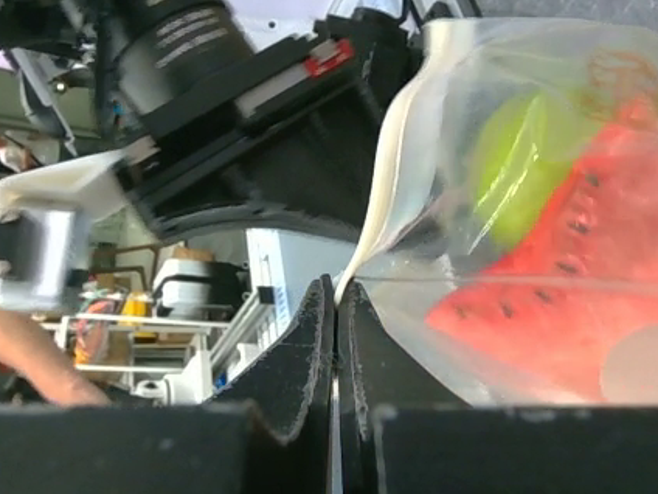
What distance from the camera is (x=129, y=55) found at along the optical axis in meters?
0.230

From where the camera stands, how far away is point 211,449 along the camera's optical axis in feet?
0.111

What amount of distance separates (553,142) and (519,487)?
0.210 meters

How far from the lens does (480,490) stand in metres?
0.032

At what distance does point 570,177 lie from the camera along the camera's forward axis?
0.729 ft

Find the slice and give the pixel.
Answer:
(599, 267)

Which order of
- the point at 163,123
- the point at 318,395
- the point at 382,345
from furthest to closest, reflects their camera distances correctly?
the point at 163,123
the point at 382,345
the point at 318,395

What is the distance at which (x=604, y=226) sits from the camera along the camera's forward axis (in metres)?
0.220

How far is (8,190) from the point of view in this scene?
215 mm

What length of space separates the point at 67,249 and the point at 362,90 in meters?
0.128

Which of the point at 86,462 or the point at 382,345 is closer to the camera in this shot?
the point at 86,462

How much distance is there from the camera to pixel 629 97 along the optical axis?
22.9 centimetres

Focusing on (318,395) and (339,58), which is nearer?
(318,395)

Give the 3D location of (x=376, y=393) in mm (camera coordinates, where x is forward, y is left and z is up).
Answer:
(82, -6, -20)

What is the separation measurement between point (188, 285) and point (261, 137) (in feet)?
9.715

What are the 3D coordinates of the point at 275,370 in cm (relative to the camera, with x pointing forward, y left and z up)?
(9.2, 0.8, -1.8)

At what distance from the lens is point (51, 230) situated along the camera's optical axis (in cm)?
21.8

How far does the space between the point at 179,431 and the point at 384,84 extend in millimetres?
488
